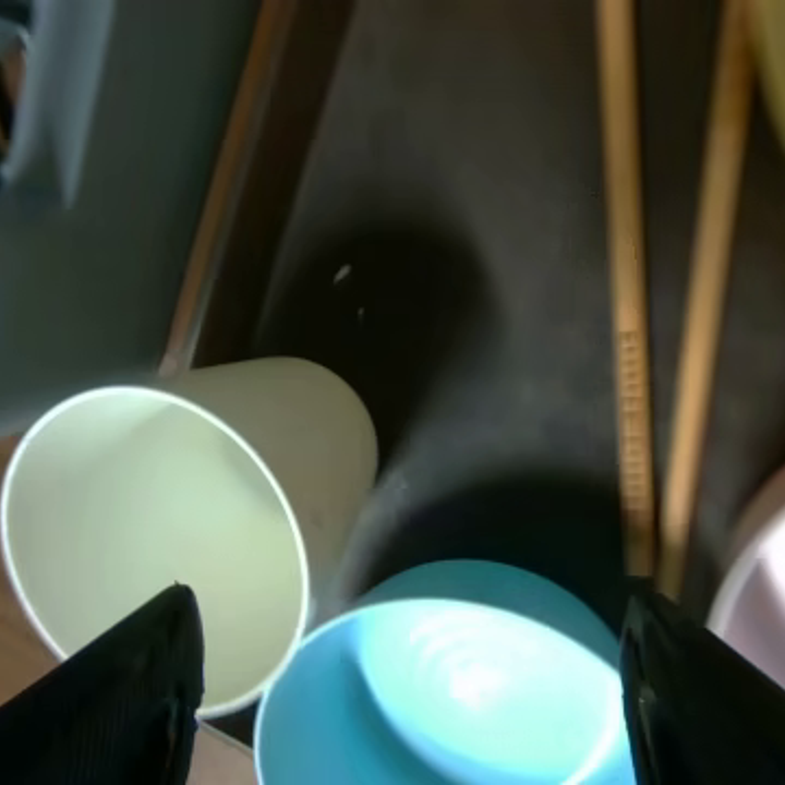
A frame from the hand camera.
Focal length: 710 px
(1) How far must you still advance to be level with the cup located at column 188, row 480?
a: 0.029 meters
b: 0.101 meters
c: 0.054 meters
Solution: b
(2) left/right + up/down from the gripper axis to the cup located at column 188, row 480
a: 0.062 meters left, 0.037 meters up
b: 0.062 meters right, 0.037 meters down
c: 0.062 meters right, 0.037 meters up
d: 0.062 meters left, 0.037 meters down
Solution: d
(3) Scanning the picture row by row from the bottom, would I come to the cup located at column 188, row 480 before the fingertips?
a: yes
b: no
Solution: b
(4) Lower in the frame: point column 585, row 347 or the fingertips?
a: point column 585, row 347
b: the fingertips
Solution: b
